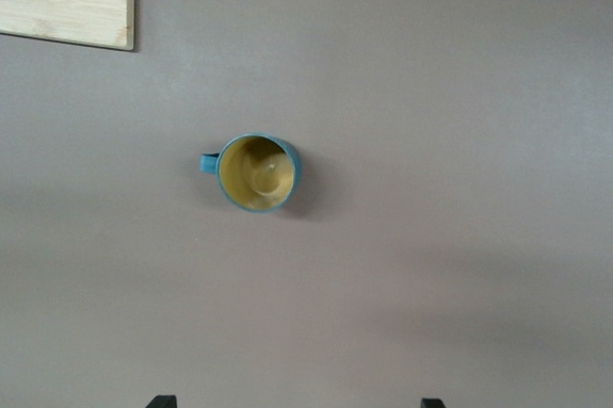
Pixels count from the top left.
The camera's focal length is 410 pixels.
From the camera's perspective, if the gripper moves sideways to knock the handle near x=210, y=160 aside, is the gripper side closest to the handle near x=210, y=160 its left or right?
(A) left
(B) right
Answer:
(A) left
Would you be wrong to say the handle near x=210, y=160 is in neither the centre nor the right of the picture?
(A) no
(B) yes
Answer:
(A) no
